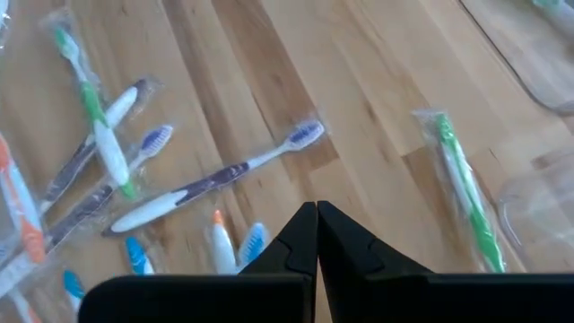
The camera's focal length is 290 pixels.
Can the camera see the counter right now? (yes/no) yes
